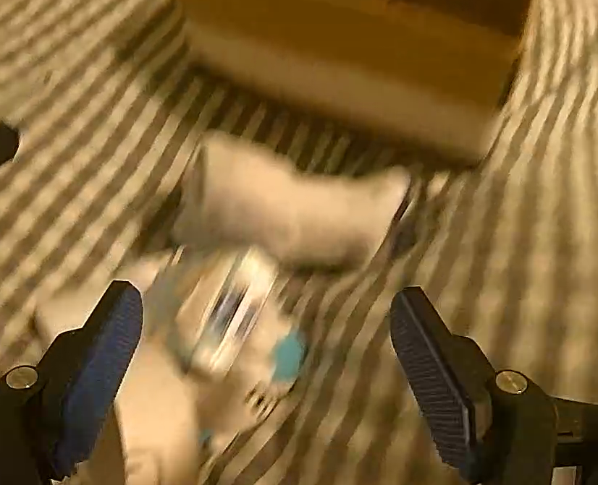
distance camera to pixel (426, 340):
3.7in
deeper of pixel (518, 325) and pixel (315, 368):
pixel (315, 368)
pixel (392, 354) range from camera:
6.9in
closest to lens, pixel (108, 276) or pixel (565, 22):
pixel (108, 276)
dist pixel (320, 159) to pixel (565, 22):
11.3in
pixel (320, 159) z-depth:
12.1in
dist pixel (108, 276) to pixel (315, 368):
5.4in
